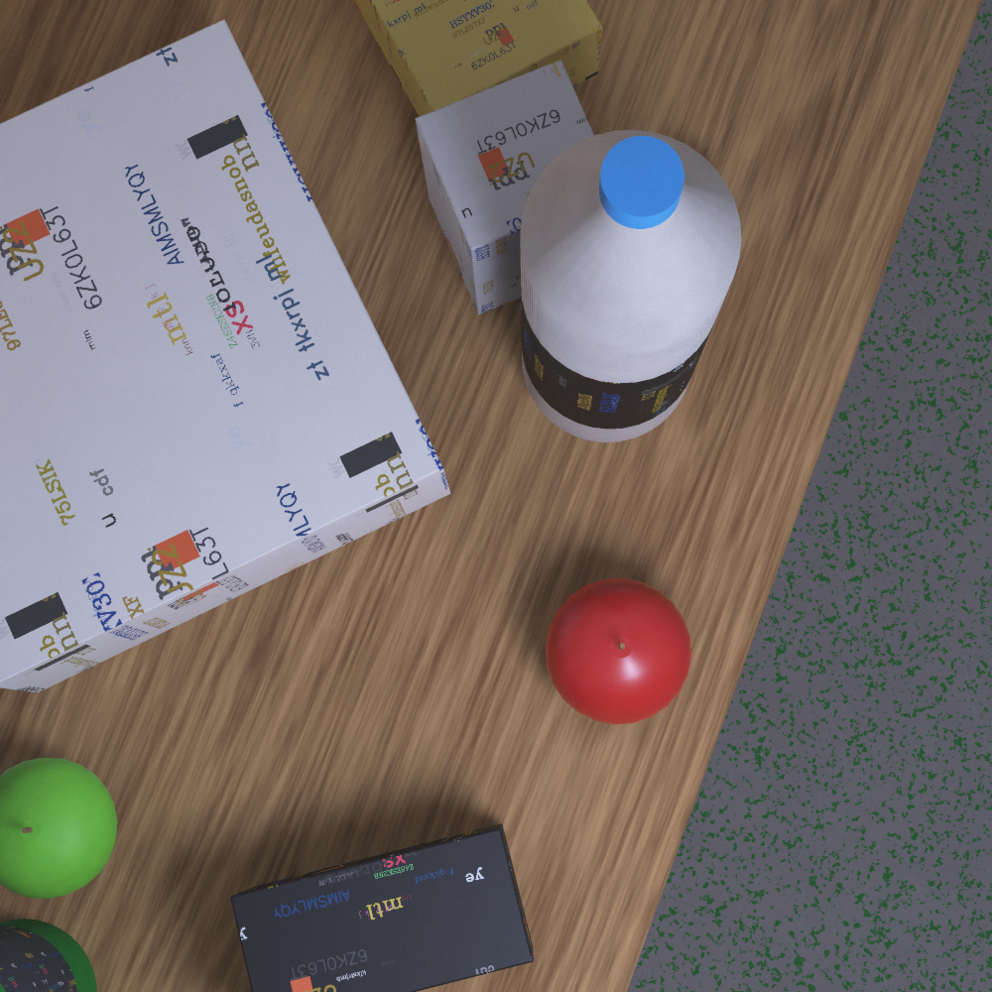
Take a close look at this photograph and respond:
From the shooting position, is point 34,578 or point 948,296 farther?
point 948,296

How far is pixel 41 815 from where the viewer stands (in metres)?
0.901

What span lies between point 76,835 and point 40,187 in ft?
1.018

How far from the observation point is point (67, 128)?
923mm

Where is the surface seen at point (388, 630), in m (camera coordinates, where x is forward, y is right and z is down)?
(0.972, -0.055, 0.068)

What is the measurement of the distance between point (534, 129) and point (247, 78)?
15.0 centimetres

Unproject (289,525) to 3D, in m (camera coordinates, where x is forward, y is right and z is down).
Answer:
(0.895, -0.097, 0.014)

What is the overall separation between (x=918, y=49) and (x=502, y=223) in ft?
0.933

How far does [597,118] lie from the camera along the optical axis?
3.307ft

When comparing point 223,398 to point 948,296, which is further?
point 948,296

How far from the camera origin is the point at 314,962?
882mm

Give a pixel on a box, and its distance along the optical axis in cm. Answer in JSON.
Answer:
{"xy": [388, 920], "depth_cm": 88.4}

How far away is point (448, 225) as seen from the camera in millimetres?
942

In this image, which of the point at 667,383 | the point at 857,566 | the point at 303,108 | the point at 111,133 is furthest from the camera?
the point at 857,566

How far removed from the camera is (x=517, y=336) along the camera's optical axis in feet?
3.256

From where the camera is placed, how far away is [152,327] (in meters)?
0.909

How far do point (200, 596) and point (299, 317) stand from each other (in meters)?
0.143

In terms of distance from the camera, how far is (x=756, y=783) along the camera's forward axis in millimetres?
1692
